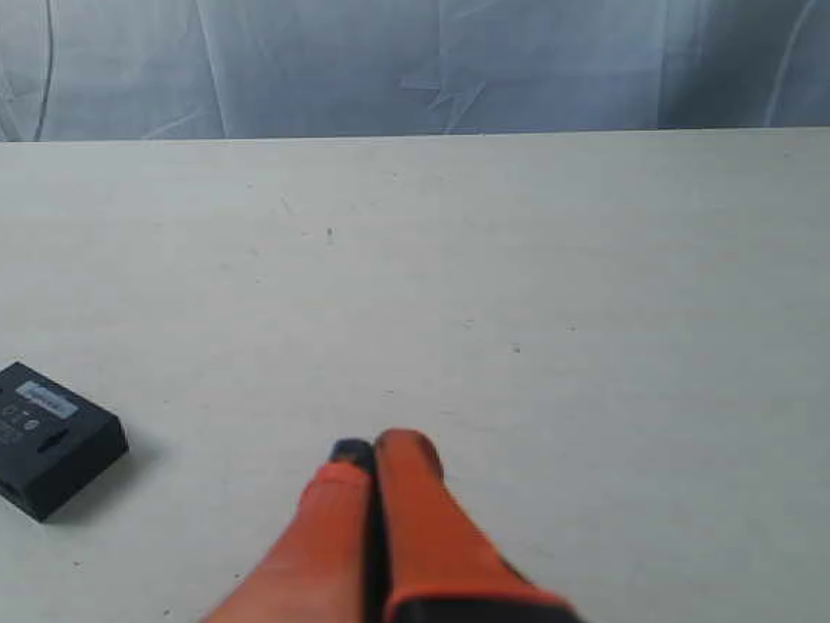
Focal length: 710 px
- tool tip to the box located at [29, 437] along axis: 197 mm.
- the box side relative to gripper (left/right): Left.
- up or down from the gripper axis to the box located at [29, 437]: Down.
